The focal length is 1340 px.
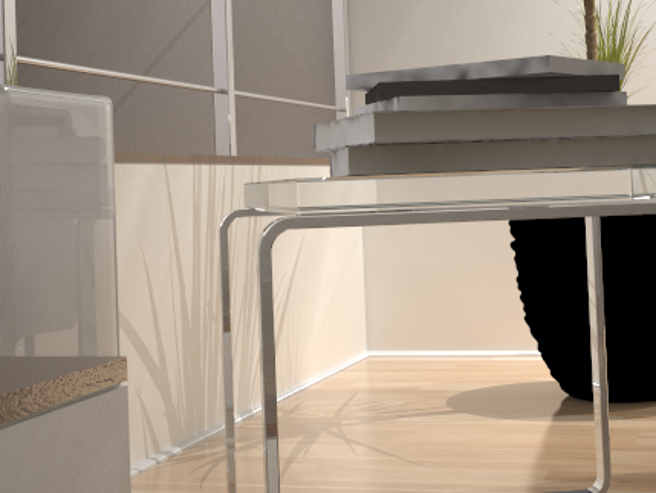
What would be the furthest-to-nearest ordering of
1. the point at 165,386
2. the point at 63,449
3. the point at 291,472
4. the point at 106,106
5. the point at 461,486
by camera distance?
the point at 165,386
the point at 291,472
the point at 461,486
the point at 106,106
the point at 63,449

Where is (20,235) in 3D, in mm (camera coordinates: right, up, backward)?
(-231, 9, -1013)

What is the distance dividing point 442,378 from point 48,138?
175 centimetres

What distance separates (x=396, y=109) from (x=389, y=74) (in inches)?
2.9

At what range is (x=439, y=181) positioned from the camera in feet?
3.52

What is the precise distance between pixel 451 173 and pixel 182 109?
2.21 metres

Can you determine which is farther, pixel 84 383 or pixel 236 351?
pixel 236 351

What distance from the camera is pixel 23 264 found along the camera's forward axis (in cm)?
102

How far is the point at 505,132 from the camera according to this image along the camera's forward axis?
1152 mm

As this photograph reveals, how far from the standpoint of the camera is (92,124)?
1.13 meters

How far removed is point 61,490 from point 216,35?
173 cm

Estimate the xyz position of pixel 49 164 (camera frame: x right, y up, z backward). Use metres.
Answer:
(-0.22, 0.07, -1.06)

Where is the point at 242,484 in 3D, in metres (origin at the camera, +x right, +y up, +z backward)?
(-0.11, -0.31, -1.82)

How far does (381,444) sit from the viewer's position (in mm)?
2057

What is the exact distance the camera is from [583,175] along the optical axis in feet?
3.57

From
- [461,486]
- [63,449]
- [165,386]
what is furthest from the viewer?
[165,386]

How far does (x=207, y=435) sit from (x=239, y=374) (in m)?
0.19

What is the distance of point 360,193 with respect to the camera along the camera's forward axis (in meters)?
1.06

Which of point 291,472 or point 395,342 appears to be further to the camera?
point 395,342

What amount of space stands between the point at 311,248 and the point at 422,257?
0.42 m

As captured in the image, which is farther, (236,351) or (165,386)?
(236,351)

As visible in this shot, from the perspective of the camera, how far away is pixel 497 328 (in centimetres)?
303

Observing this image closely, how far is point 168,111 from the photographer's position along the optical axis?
3233 millimetres
